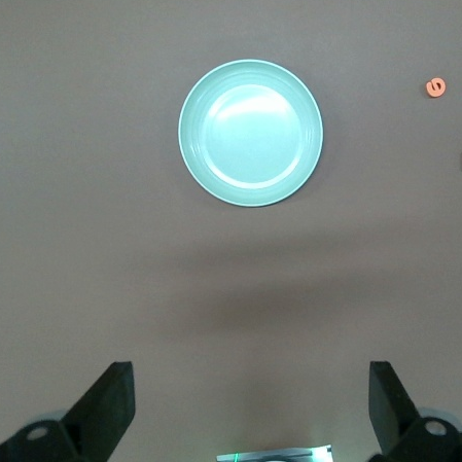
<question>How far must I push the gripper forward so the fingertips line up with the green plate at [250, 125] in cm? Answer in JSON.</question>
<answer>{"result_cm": 41.2}</answer>
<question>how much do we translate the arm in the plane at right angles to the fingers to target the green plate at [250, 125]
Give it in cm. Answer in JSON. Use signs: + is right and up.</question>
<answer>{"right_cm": -2.9, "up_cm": 16.0}</answer>
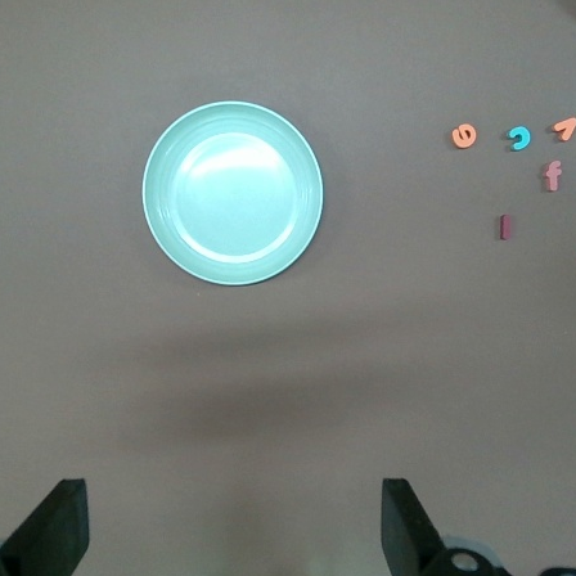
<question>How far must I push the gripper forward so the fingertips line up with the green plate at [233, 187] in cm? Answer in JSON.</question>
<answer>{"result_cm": 41.2}</answer>
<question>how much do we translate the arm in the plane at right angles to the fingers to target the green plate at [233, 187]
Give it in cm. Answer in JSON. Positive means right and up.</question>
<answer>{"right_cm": -2.9, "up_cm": 15.5}</answer>
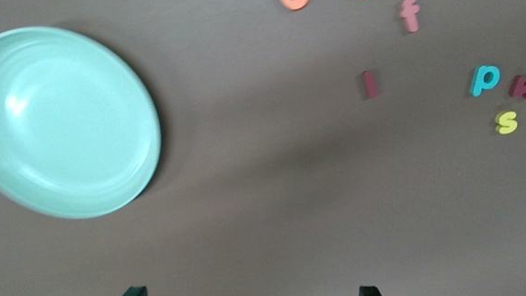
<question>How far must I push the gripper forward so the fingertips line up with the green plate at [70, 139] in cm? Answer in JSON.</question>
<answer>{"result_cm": 22.0}</answer>
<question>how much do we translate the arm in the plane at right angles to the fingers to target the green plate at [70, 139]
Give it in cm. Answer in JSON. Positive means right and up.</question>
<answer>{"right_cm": -21.1, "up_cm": 6.5}</answer>
